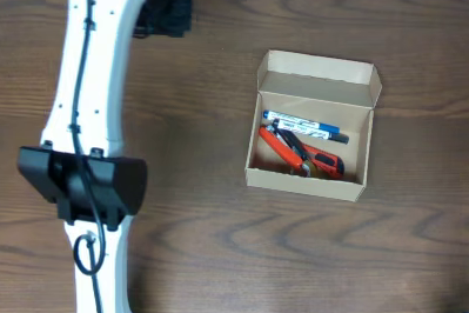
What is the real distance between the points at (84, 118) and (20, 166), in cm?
7.4
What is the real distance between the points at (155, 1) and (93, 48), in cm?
15.1
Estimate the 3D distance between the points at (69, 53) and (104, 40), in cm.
3.5
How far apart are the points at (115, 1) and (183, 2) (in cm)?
19.0
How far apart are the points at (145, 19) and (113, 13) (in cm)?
16.3
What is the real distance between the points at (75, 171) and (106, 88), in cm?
10.9
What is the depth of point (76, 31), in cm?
50.1
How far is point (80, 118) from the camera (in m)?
0.50
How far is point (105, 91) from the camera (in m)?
0.50
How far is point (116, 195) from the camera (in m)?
0.52
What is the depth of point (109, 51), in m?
0.50
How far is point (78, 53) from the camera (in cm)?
50.0
